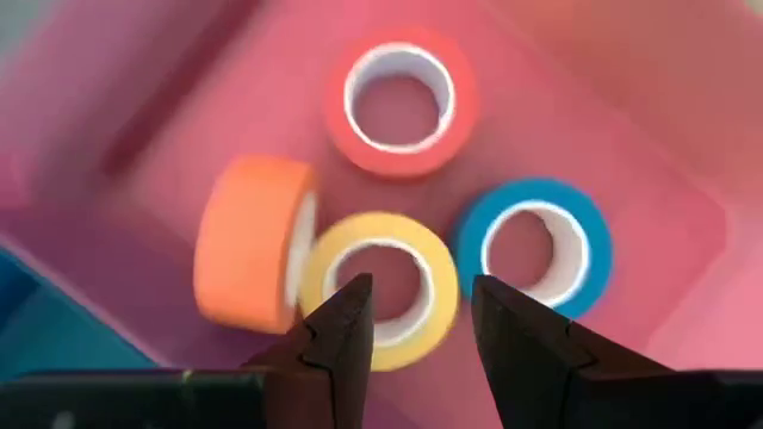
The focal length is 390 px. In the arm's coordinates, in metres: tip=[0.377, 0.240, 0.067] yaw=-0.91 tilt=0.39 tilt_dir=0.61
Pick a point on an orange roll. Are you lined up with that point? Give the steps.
Orange roll: at (244, 240)
Where the gripper would land: (404, 267)
Error right in the image ≈ -0.057 m
Error up in the image ≈ 0.014 m
Image right, in the arm's axes = (cos(yaw), sin(yaw)) = (cos(-0.91), sin(-0.91)) = (0.614, -0.790)
Image up, in the arm's axes = (-sin(yaw), cos(yaw)) = (0.790, 0.614)
Move = error right × image right + error up × image up = -0.057 × (0.614, -0.790) + 0.014 × (0.790, 0.614) = (-0.024, 0.054) m
New position = tip + move = (0.377, 0.240) + (-0.024, 0.054) = (0.353, 0.294) m
Length of the move = √((-0.024)² + 0.054²) = 0.059 m
Lined up (within 0.02 m)? 0.059 ≥ 0.02, so no
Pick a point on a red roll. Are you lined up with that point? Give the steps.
Red roll: at (399, 100)
Where the gripper would land: (404, 267)
Error right in the image ≈ -0.002 m
Error up in the image ≈ 0.075 m
Image right, in the arm's axes = (cos(yaw), sin(yaw)) = (cos(-0.91), sin(-0.91)) = (0.614, -0.790)
Image up, in the arm's axes = (-sin(yaw), cos(yaw)) = (0.790, 0.614)
Move = error right × image right + error up × image up = -0.002 × (0.614, -0.790) + 0.075 × (0.790, 0.614) = (0.058, 0.048) m
New position = tip + move = (0.377, 0.240) + (0.058, 0.048) = (0.435, 0.288) m
Length of the move = √(0.058² + 0.048²) = 0.075 m
Lined up (within 0.02 m)? 0.075 ≥ 0.02, so no
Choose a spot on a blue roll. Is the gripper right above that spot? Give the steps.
Blue roll: at (533, 248)
Where the gripper would land: (404, 267)
Error right in the image ≈ 0.059 m
Error up in the image ≈ 0.009 m
Image right, in the arm's axes = (cos(yaw), sin(yaw)) = (cos(-0.91), sin(-0.91)) = (0.614, -0.790)
Image up, in the arm's axes = (-sin(yaw), cos(yaw)) = (0.790, 0.614)
Move = error right × image right + error up × image up = 0.059 × (0.614, -0.790) + 0.009 × (0.790, 0.614) = (0.043, -0.041) m
New position = tip + move = (0.377, 0.240) + (0.043, -0.041) = (0.420, 0.199) m
Length of the move = √(0.043² + (-0.041)²) = 0.059 m
Lined up (within 0.02 m)? 0.059 ≥ 0.02, so no
